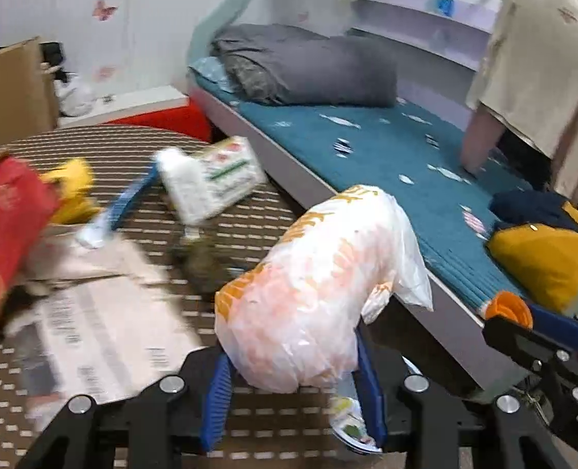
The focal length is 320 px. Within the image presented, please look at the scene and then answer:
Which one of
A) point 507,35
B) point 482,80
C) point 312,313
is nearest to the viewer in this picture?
point 312,313

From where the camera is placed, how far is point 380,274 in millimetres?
125

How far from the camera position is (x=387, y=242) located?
0.127 m

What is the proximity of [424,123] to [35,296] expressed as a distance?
171.4 cm

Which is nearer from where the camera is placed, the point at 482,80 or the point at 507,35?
the point at 507,35

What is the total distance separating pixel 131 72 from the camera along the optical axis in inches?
54.09

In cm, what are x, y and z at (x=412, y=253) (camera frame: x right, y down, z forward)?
(5.8, 0.9, 14.1)

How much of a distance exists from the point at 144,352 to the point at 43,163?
0.979 feet

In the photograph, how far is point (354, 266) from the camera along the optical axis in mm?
110

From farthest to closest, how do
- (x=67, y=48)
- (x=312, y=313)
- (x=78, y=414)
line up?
(x=67, y=48) > (x=312, y=313) > (x=78, y=414)

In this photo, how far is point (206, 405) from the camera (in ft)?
0.230

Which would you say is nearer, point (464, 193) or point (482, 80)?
point (482, 80)

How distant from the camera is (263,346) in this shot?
0.274 ft

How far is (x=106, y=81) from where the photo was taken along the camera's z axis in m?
1.317

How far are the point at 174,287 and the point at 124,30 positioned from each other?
65.27 inches

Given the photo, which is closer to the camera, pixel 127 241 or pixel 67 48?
pixel 127 241

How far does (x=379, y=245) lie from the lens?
0.404ft

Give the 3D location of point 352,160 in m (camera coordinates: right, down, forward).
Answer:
(0.200, -0.235, 0.977)

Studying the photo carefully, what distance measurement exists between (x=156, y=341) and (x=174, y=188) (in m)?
0.119

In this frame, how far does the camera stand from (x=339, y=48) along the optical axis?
1.341 m

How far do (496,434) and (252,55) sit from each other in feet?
4.773

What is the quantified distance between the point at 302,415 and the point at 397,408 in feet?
0.291

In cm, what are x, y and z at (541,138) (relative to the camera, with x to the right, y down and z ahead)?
(73.0, -28.8, 67.1)
